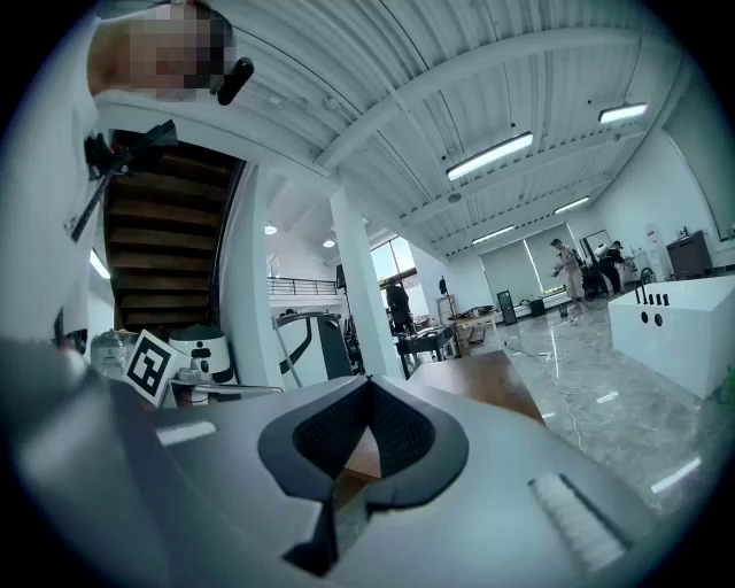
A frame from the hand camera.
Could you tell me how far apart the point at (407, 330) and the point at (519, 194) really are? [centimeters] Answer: 375.0 centimeters
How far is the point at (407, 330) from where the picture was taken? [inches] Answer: 84.1 inches
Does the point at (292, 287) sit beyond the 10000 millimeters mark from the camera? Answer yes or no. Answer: no
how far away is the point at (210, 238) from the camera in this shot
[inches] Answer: 57.7 inches
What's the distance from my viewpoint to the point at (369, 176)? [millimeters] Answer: 2057 millimeters
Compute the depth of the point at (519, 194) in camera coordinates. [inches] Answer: 105.9 inches
